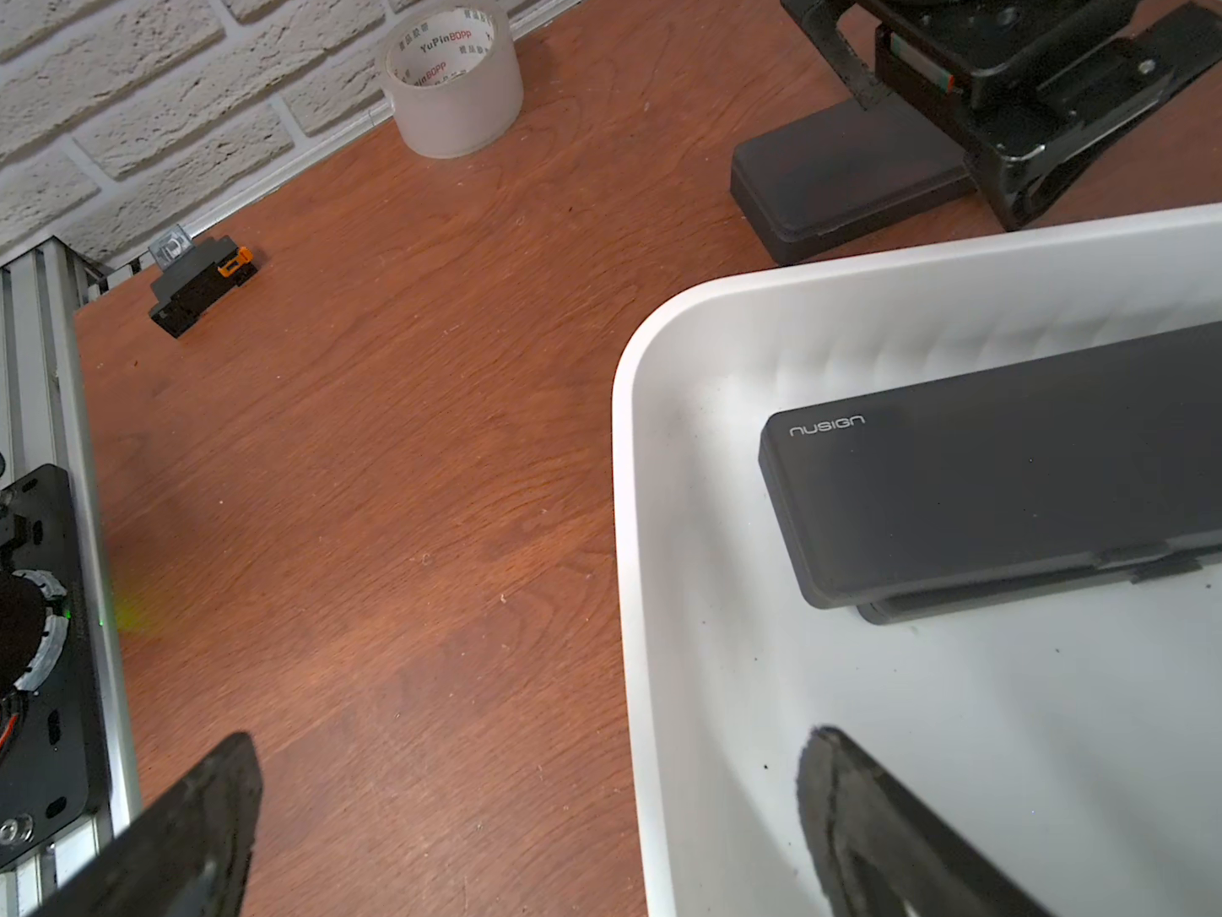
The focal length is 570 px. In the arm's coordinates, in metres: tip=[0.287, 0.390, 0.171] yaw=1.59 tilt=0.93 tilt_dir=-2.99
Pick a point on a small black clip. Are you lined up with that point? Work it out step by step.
Small black clip: pixel (200, 282)
Where the gripper would land if it went straight down: (605, 751)
Offset right in the picture: about -0.261 m
Offset up in the picture: about 0.261 m
Picture right, in the arm's axes = (cos(yaw), sin(yaw)) = (cos(1.59), sin(1.59)) = (-0.019, 1.000)
Picture up, in the arm's axes = (-sin(yaw), cos(yaw)) = (-1.000, -0.019)
Move = offset right * picture right + offset up * picture up = -0.261 * (-0.019, 1.000) + 0.261 * (-1.000, -0.019) = (-0.256, -0.266) m
Target = tip + move = (0.287, 0.390) + (-0.256, -0.266) = (0.031, 0.124) m
Length of the move = sqrt((-0.256)^2 + (-0.266)^2) = 0.369 m
Lined up (within 0.02 m)? 0.369 >= 0.02, so no
